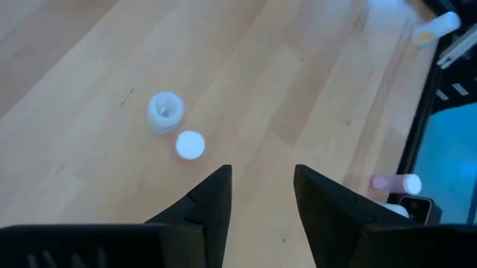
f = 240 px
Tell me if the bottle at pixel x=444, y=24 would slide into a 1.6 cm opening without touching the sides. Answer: no
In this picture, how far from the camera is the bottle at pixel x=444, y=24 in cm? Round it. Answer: 41 cm
